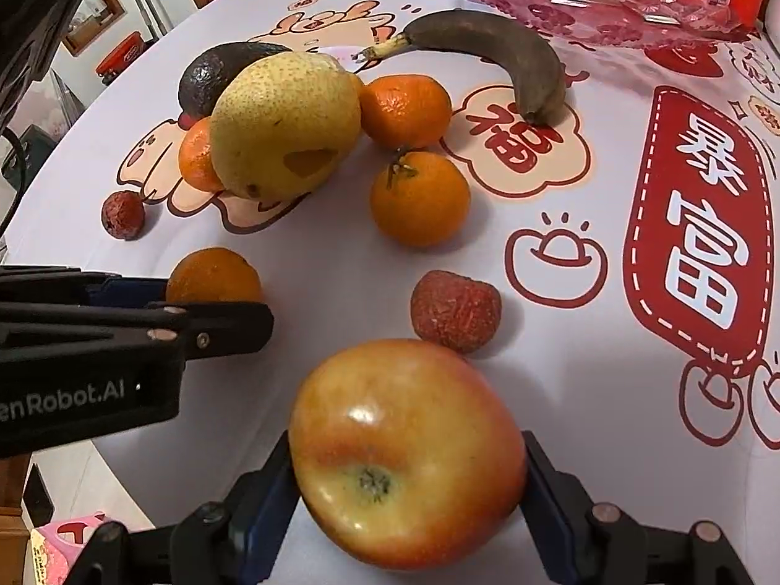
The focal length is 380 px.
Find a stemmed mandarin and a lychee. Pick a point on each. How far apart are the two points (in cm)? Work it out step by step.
Stemmed mandarin: pixel (419, 198), depth ≈ 12.9 cm
Lychee: pixel (455, 311), depth ≈ 12.0 cm
Difference across the image ≈ 4.3 cm
Depth difference = 12.9 − 12.0 = 0.9 cm
Distance = √(difference across the image² + depth difference²) = √(4.3² + 0.9²) = 4.4 cm
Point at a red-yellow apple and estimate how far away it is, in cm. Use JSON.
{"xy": [407, 454], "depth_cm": 7.8}
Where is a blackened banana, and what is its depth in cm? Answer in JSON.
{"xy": [522, 52], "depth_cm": 16.4}
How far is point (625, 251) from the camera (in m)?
0.145
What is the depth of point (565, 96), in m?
0.179
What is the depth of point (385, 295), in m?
0.152
